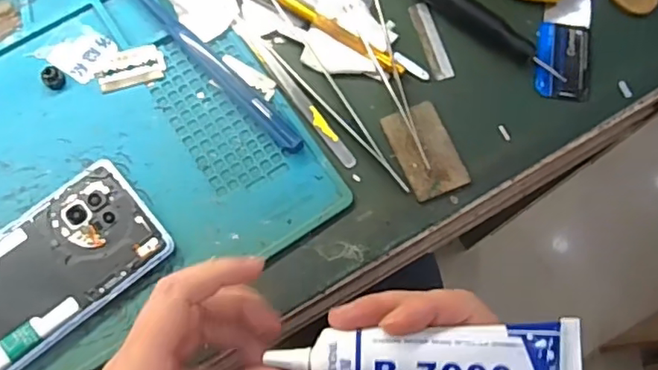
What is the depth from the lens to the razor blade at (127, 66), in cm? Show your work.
Edge pixels: (96, 78), (166, 63)
Physical span parallel to the image plane ≈ 4.6 cm
Apparent span = sqrt((166 - 96)^2 + (78 - 63)^2) = 72 px
Focal length ≈ 570 px
Distance = focal length * physical span / apparent span = 570 * 4.6 / 72 = 36.4 cm
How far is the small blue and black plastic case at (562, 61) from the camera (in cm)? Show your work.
Edge pixels: (561, 24), (561, 100)
Physical span parallel to the image plane ≈ 5.0 cm
Apparent span = 100 - 24 = 76 px
Distance = focal length * physical span / apparent span = 570 * 5.0 / 76 = 37.5 cm
